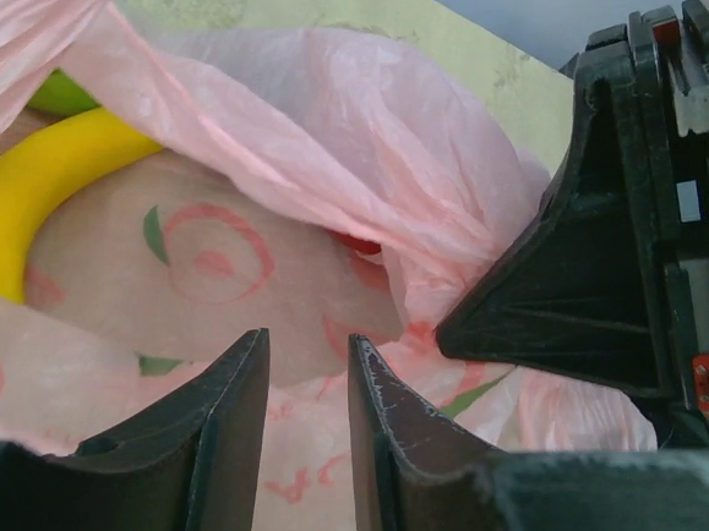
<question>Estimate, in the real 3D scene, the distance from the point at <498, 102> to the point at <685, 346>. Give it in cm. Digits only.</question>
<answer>34.9</answer>
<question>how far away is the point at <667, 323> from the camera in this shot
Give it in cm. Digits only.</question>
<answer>14.3</answer>
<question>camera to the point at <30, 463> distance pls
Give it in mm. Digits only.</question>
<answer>36</answer>
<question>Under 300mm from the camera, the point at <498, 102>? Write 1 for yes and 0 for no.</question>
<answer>0</answer>
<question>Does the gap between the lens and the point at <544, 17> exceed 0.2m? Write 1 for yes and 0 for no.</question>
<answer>1</answer>
